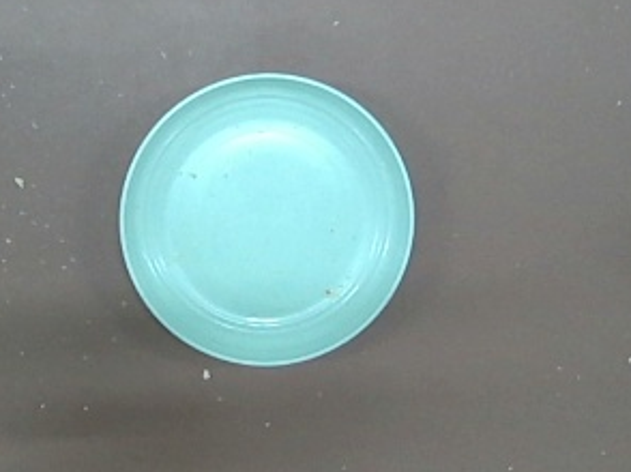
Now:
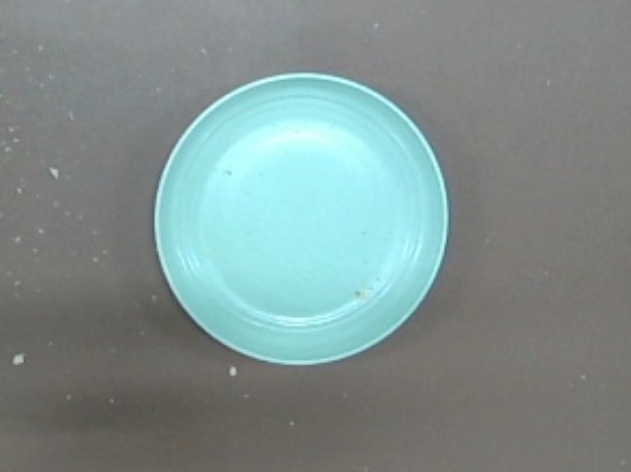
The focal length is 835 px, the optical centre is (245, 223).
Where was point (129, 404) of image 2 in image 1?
[103, 411]
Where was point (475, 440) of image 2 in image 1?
[452, 436]
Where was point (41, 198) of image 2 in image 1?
[7, 208]
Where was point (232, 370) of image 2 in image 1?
[206, 373]
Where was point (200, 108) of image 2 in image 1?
[163, 112]
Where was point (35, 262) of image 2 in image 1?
[3, 272]
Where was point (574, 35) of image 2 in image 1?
[535, 25]
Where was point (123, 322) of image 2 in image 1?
[94, 329]
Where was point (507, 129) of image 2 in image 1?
[472, 122]
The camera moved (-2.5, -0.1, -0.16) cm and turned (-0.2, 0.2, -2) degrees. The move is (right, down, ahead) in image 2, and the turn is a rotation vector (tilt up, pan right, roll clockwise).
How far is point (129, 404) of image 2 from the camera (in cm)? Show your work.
Match in image 1: (103, 411)
Lens distortion: small
With the camera's turn undone = (103, 411) rotated by (0.2, -0.2, 2) degrees = (94, 403)
Parallax in x = 94 − 129 = -35 px
Pixels from centre = 94 − 245 = -151 px
Depth = (focal length × move right − pixels from centre × move ahead) ÷ parallax = (835 × (-2.5) − (-151) × (-0.16)) ÷ (-35) = (-2087.5 − 24.16) ÷ (-35) = -2111.66 ÷ (-35) = 60.3 cm
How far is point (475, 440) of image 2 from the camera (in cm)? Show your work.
Match in image 1: (452, 436)
Lens distortion: small
With the camera's turn undone = (452, 436) rotated by (0.2, -0.2, 2) degrees = (441, 440)
Parallax in x = 441 − 475 = -34 px
Pixels from centre = 441 − 245 = 196 px
Depth = (focal length × move right − pixels from centre × move ahead) ÷ parallax = (835 × (-2.5) − 196 × (-0.16)) ÷ (-34) = (-2087.5 − (-31.36)) ÷ (-34) = -2056.14 ÷ (-34) = 60.5 cm
